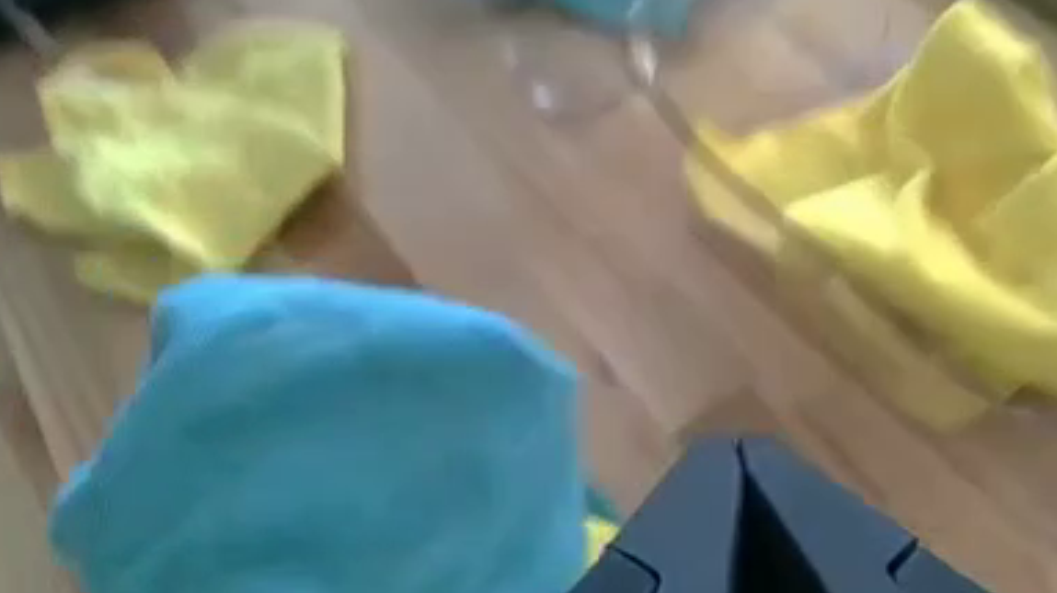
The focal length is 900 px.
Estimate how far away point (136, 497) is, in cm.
26.1
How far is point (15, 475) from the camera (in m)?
0.395
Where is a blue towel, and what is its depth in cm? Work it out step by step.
Location: (321, 508)
Edge pixels: (79, 470), (576, 460)
Size in the image = √((576 - 79)² + (470 - 460)²) = 497 px
Physical size ≈ 14.6 cm
Distance = focal length × physical size / size in the image = 900 × 14.6 / 497 = 26.4 cm
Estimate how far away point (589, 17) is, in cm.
49.4
